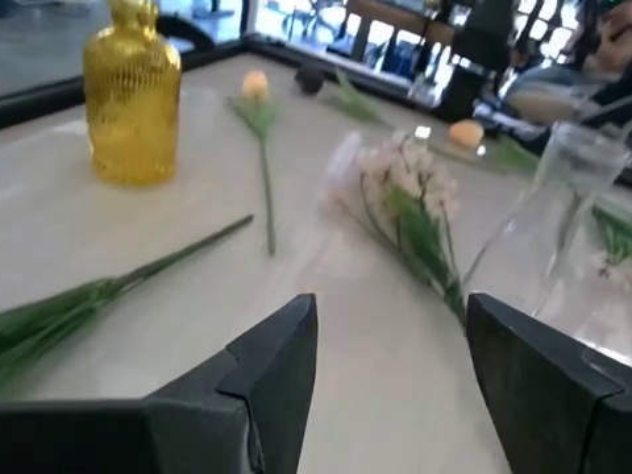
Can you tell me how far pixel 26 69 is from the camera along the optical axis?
2.47 meters

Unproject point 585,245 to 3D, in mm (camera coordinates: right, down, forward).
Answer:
(307, 10, 458)

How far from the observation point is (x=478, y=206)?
47.6cm

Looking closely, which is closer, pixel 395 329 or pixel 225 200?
pixel 395 329

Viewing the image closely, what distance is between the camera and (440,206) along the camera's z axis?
392 mm

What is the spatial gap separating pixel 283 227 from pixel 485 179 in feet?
1.06

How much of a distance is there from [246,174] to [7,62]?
279.8 centimetres

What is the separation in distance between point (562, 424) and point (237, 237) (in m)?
0.29

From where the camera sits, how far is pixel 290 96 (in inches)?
24.35

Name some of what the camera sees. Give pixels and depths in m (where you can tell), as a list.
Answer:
- yellow vase [132, 96]: 0.314 m
- white spray [404, 210]: 0.365 m
- clear vase [560, 216]
- tulip [261, 132]: 0.489 m

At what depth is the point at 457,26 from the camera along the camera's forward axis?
63.3 cm

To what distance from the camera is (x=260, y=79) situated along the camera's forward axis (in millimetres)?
546

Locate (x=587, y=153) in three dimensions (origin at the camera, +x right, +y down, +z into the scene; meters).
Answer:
(0.147, -0.045, 0.218)

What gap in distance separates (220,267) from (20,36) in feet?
11.06

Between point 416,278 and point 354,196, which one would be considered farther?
point 354,196

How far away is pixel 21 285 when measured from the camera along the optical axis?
25.3 centimetres

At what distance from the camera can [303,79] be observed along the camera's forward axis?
63.4 cm

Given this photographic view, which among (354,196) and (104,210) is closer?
(104,210)
